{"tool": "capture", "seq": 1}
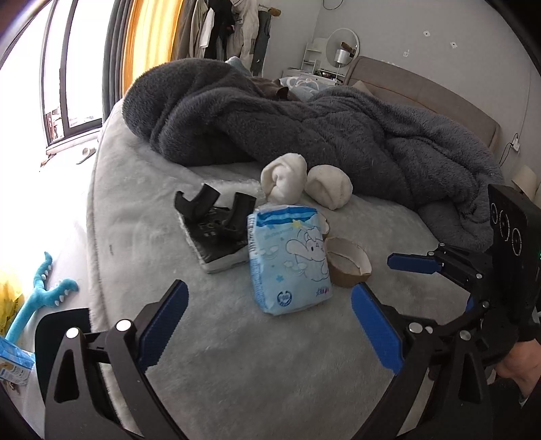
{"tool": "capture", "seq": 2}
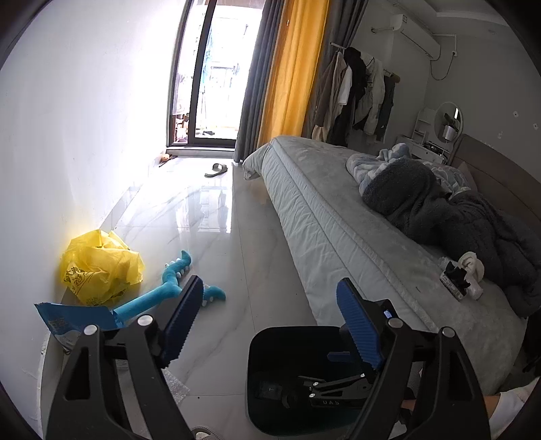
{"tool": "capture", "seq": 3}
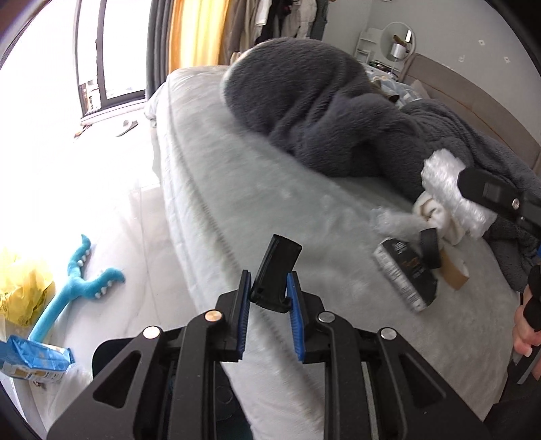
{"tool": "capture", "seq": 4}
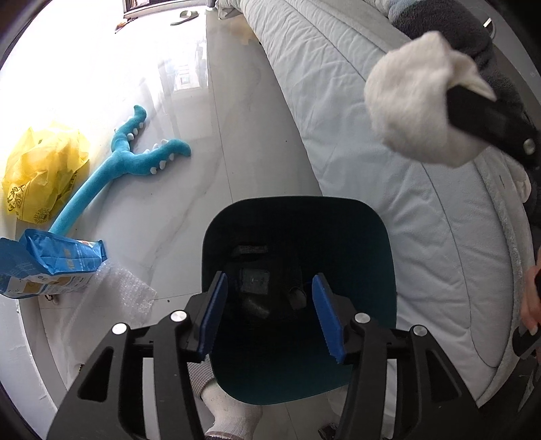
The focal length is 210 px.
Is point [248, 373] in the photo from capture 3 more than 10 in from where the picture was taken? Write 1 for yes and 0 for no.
0

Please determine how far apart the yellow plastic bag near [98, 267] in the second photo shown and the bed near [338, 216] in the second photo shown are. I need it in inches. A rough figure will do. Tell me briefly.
About 30 in apart.

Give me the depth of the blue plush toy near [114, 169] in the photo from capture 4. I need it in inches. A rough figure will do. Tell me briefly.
That's 16 in.

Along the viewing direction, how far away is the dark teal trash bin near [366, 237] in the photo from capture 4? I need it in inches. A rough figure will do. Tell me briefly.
Looks like 10 in.

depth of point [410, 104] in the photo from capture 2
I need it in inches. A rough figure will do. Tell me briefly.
That's 73 in.

